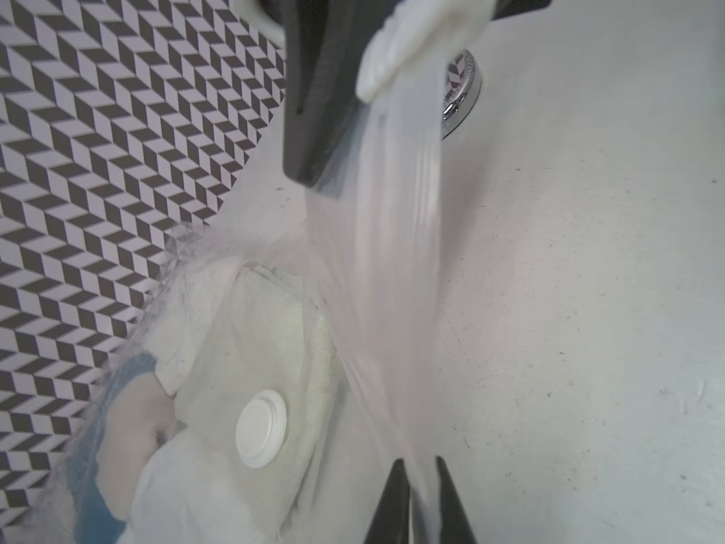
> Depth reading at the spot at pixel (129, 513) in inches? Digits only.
12.6
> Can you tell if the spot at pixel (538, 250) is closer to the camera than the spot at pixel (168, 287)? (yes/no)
Yes
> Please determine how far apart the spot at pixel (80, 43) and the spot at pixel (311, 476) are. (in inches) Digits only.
23.0
